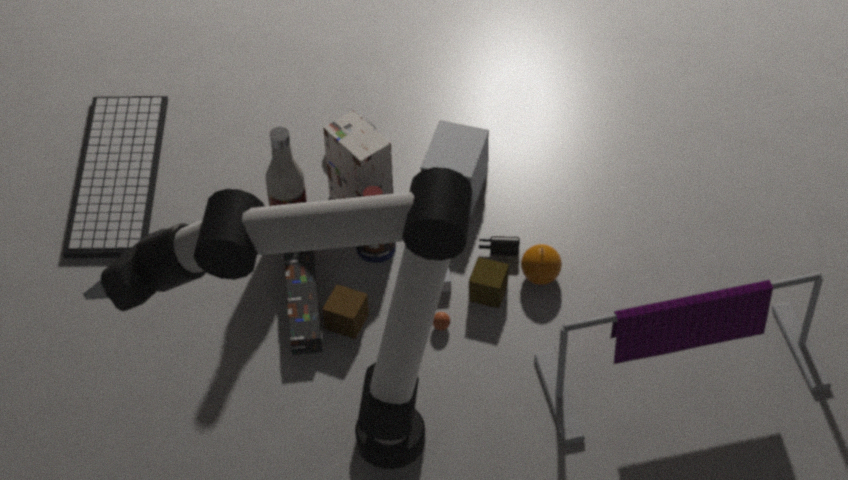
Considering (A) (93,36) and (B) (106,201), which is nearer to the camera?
(B) (106,201)

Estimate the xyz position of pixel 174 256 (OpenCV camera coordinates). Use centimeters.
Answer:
(-31.0, 2.1, 197.7)

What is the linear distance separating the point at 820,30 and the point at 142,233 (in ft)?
4.130

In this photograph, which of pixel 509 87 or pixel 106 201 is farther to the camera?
pixel 509 87

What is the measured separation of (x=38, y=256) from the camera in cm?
254.4

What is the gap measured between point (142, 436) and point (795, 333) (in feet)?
3.236

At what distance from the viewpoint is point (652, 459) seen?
7.467ft

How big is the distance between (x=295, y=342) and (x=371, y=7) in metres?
0.797

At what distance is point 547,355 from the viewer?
2.384 metres

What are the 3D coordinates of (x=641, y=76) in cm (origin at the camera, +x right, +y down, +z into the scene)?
(38.2, -28.7, 278.9)

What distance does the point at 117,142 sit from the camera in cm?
268.3

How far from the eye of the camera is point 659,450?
7.499 feet

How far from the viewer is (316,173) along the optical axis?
8.699 ft

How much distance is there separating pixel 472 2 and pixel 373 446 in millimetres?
1002

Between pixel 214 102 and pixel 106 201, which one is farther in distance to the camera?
pixel 214 102

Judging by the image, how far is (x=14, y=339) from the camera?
7.993ft

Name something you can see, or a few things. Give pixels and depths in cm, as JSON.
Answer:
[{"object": "ball", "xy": [441, 321], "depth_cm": 241.3}, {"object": "keyboard", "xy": [116, 176], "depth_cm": 263.6}]

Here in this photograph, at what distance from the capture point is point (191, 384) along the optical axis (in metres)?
2.376
